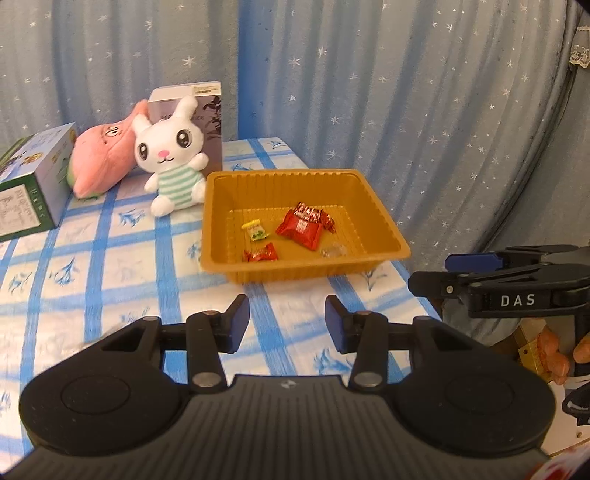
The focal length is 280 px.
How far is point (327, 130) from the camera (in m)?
0.738
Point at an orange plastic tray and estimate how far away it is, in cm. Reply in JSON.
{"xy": [387, 221], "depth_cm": 39.7}
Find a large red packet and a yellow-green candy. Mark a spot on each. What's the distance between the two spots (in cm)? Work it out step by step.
Large red packet: pixel (302, 227), depth ≈ 42.1 cm
Yellow-green candy: pixel (254, 229), depth ≈ 43.2 cm
Gap across the image ≈ 7.5 cm
Depth gap = 43.2 - 42.1 = 1.1 cm
Distance = √(gap across the image² + depth gap²) = √(7.5² + 1.1²) = 7.6 cm
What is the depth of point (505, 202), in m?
0.892
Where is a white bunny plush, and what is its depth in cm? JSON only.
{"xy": [171, 158], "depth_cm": 40.4}
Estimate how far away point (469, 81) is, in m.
0.635
